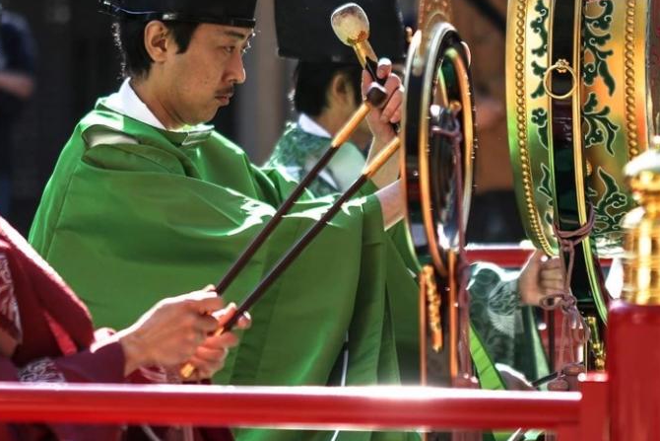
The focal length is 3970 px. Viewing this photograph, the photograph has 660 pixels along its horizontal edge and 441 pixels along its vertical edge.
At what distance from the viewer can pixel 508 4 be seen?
23.7 feet

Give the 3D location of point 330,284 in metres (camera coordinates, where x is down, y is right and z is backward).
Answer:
(0.14, 0.00, -8.67)

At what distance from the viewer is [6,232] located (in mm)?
6159

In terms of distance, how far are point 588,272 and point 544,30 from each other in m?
0.58

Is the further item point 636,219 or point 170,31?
point 170,31

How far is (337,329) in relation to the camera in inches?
342

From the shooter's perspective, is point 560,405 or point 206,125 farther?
point 206,125

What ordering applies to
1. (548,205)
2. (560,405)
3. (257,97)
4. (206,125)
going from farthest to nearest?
(257,97) > (206,125) > (548,205) > (560,405)

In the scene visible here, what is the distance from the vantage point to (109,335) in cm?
657

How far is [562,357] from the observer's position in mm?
7643

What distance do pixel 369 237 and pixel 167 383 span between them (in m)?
2.34

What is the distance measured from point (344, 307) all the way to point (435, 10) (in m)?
1.57

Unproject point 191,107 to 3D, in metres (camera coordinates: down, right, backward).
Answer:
(-0.24, -0.30, -8.49)

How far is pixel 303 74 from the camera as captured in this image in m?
10.4

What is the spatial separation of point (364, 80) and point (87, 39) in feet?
58.6

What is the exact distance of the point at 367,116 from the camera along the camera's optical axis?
8.37 meters

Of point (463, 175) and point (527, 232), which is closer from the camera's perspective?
point (463, 175)

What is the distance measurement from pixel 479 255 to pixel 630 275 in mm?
4524

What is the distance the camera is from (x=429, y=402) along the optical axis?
541 cm

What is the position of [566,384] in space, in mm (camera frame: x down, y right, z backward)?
(307, 445, -7468)

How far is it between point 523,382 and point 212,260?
1.68m

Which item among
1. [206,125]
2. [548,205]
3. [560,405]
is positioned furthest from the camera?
[206,125]

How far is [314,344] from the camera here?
28.5ft
